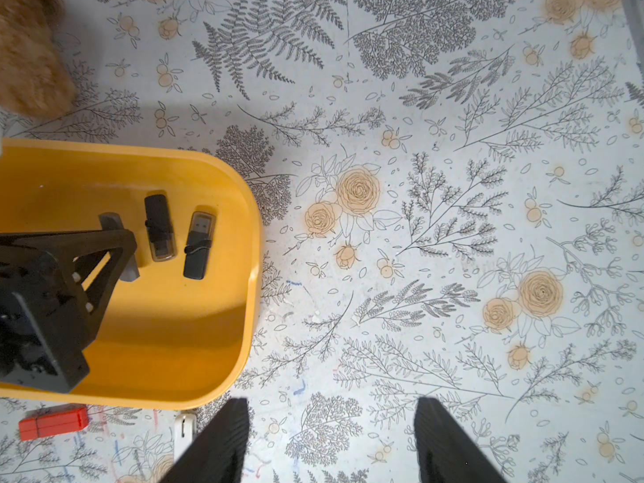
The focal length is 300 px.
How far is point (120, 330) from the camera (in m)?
0.264
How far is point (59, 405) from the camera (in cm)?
26.9
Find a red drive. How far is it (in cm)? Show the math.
Position in the image: (51, 424)
Opposite edges: (19, 429), (87, 417)
Apparent span = sqrt((87 - 19)^2 + (429 - 417)^2) = 69 px
Physical span ≈ 5.8 cm
Depth = focal length * physical span / apparent span = 300 * 5.8 / 69 = 25.2 cm
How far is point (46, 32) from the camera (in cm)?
25.4
